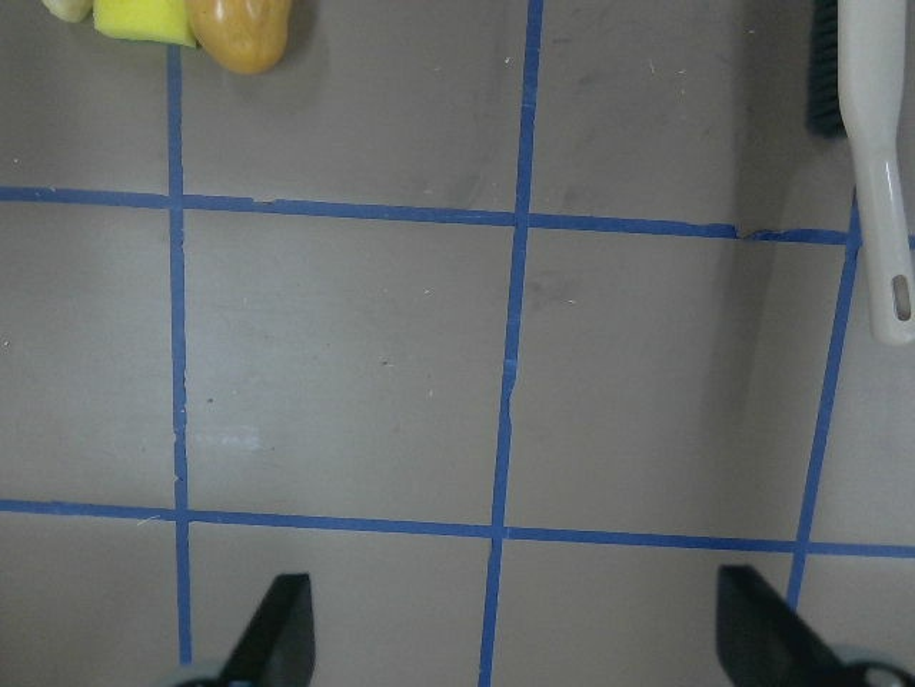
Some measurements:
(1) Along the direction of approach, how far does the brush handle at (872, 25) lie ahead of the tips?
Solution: 10.1 in
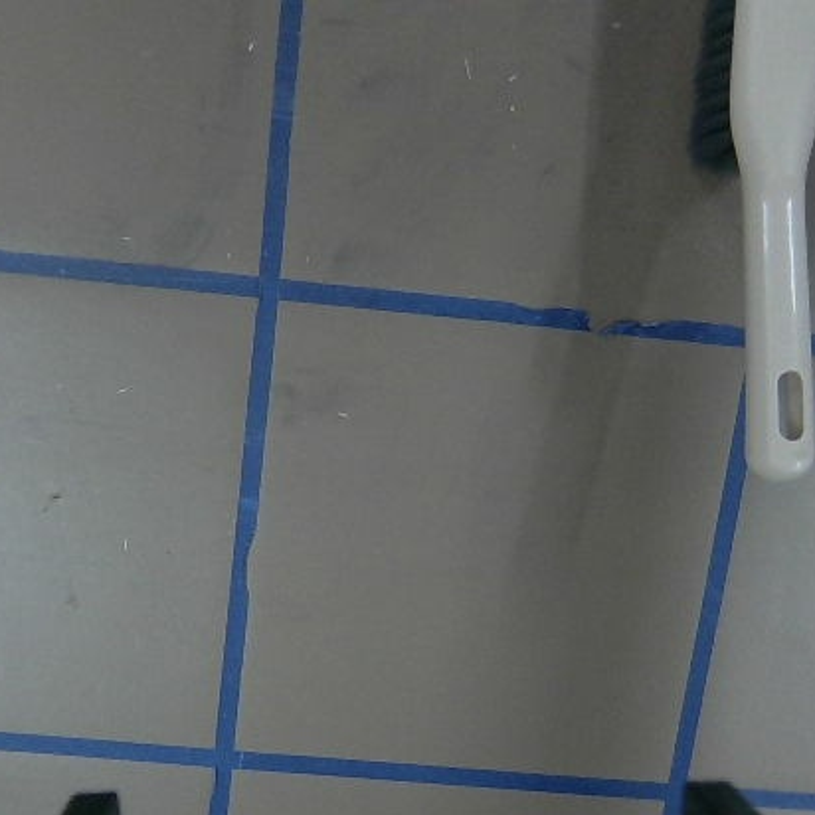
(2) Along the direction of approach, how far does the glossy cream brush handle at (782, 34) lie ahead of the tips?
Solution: 9.0 in
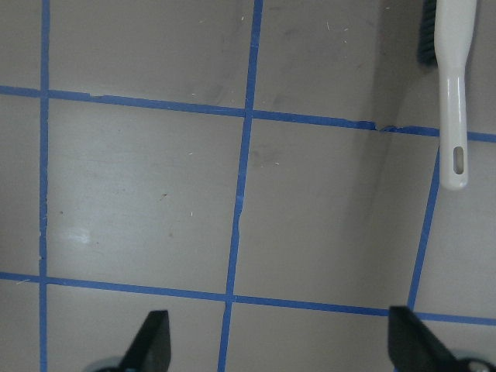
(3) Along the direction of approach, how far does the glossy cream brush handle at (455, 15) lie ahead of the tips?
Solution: 8.6 in
